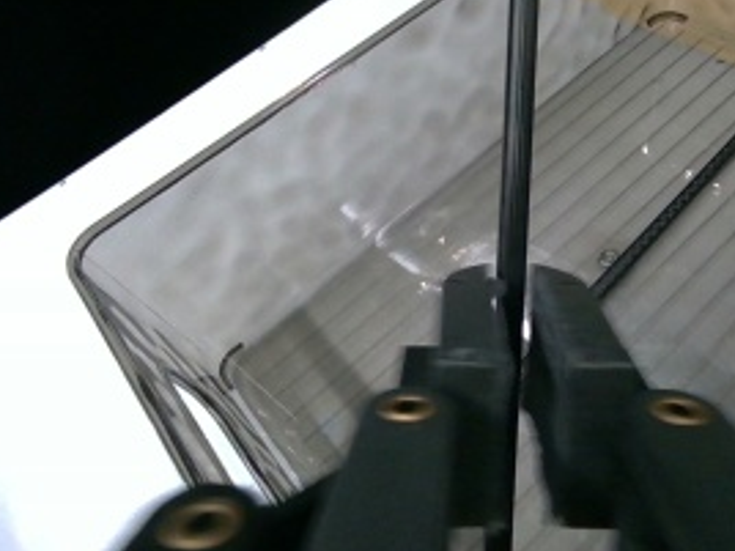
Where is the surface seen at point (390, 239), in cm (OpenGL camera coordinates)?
(1.0, 1.4, -23.6)

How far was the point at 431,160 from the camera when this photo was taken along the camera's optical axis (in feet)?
0.763

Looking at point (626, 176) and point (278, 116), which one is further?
point (626, 176)

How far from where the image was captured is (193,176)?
17.7 cm

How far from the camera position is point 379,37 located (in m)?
0.188

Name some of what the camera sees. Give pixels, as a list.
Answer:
- thin black chopstick (519, 105)

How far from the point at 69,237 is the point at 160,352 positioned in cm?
15.3

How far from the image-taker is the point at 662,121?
225 mm

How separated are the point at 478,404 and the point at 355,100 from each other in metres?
0.144

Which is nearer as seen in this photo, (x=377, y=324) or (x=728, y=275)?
(x=728, y=275)

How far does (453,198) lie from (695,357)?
0.355 feet

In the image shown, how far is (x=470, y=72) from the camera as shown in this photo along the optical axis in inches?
8.57

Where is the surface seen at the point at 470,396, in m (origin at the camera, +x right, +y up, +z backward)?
(0.013, -0.015, -0.073)

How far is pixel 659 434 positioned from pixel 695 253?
0.154 metres

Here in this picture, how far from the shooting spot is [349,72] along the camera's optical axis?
0.188 metres

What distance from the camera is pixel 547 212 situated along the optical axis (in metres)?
0.219

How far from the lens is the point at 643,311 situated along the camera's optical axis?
0.609ft

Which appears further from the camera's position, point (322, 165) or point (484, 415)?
point (322, 165)
